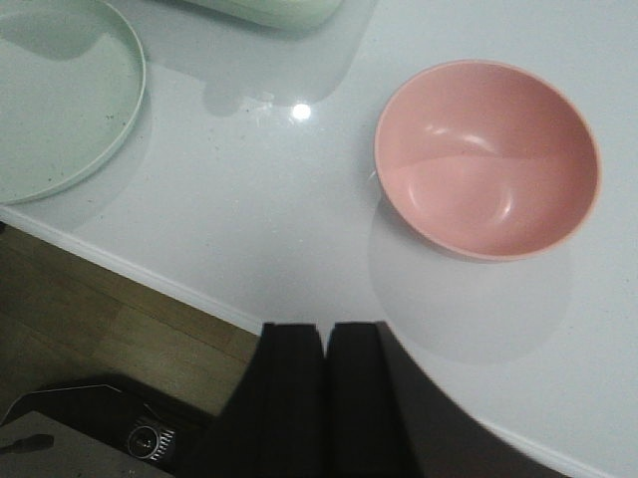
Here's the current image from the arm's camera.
At what distance from the camera does the point at column 346, row 242 appear, in centimetres? Return JSON.
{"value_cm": 33.6}

Could you check which is nearer to the camera, the point at column 412, row 405 or the point at column 495, row 222? Return JSON.
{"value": "point at column 412, row 405"}

Which is nearer to us in this shot, the point at column 226, row 419 or the point at column 413, row 188? Return JSON.
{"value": "point at column 226, row 419"}

i need the depth for the point at column 338, row 215
[centimetres] Return JSON.
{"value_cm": 34.3}

does the camera sit more than 60 centimeters from the point at column 578, row 436
Return JSON.
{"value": false}

If I drew a straight line from the point at column 495, row 222 to the point at column 412, row 405, how long would it be, in centimetres? Return JSON.
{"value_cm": 27.3}

Quick check: how far is the point at column 338, row 215 from the point at column 226, row 419, in centimetres? Return JSON.
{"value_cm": 26.8}

